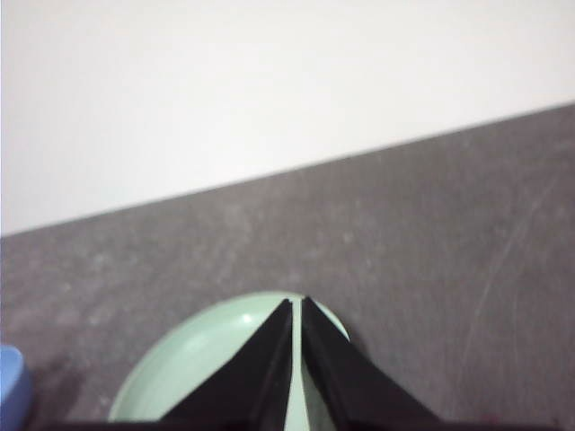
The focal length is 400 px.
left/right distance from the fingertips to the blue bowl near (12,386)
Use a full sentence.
The TCP must translate sideways to align with the blue bowl near (12,386), by 23.9 cm to the left.

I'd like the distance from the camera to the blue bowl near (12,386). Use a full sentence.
Relative to the camera, the blue bowl near (12,386) sits at a depth of 34.0 cm.

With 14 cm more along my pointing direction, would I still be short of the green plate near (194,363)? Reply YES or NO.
YES.

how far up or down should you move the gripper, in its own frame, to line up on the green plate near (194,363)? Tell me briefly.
Move the gripper 19.5 cm down.

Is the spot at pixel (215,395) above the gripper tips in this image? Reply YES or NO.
NO.

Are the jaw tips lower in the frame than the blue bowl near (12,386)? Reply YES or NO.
NO.

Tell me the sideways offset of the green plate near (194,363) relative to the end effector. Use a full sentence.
The sideways correction needed to align the end effector with the green plate near (194,363) is 9.4 cm to the left.

